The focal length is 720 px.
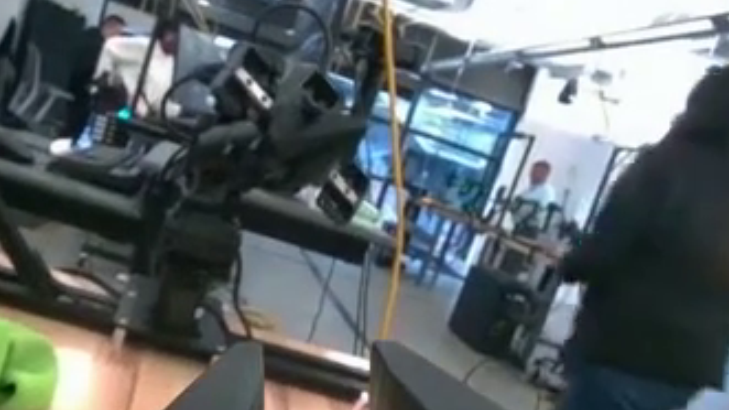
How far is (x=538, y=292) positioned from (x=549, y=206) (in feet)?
2.12

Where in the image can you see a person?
(670, 276)

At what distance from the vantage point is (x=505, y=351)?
5168 mm

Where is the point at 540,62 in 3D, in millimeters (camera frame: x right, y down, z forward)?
(1260, -1030, 5541)

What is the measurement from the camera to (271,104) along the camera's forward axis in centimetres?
61.2

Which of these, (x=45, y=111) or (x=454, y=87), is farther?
(x=454, y=87)

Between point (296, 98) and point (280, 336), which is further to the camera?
point (280, 336)

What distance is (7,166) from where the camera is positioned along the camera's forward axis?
112.9cm

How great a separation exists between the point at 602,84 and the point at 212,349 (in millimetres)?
5219

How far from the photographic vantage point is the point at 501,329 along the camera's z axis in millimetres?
5178

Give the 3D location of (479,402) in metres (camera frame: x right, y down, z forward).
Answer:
(0.013, 0.023, 0.085)

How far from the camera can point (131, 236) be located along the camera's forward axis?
1.17 m

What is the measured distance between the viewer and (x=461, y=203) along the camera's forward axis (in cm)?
548.7

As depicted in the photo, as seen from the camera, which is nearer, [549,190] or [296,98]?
[296,98]

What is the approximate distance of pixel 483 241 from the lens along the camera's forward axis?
211.80 inches

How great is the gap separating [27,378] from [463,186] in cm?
509.8

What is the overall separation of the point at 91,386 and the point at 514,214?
16.303 ft

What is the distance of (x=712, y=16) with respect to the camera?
4.79m
